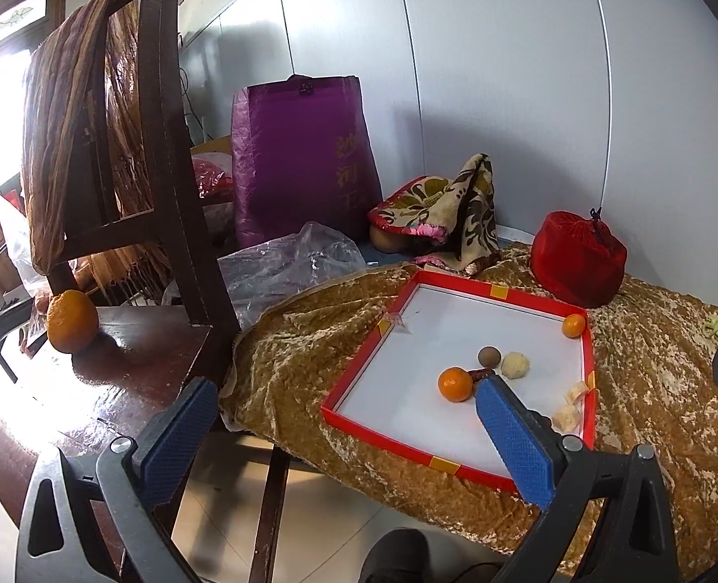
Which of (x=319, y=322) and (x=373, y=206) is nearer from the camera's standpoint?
(x=319, y=322)

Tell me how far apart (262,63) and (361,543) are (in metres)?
1.284

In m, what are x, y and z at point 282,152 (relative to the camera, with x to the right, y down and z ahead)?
(-0.109, -0.200, 0.401)

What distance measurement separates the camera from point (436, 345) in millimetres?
353

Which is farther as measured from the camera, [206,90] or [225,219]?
[206,90]

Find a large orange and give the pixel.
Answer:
[72, 321]

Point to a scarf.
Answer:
(63, 137)

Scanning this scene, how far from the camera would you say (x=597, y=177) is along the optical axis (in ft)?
1.282

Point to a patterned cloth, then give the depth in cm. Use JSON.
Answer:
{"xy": [446, 207], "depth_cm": 41.8}

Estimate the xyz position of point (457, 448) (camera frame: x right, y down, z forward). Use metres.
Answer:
(0.091, 0.142, 0.244)

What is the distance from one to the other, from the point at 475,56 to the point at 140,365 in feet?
2.308

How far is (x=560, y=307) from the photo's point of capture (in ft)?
1.164

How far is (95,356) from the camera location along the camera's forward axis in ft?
0.911

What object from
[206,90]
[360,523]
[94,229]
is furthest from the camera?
[206,90]

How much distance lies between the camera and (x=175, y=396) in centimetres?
23.0

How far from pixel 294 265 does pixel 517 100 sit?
0.490 metres

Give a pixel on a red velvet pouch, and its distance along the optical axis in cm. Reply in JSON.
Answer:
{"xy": [581, 261], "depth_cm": 35.7}

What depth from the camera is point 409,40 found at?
0.467 metres

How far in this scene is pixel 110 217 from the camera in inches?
10.73

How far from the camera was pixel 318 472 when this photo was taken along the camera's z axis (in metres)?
0.574

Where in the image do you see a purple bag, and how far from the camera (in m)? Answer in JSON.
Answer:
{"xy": [302, 157], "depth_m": 0.412}

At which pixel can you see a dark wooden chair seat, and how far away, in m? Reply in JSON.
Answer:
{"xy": [128, 361], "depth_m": 0.269}

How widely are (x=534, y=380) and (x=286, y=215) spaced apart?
0.412 metres
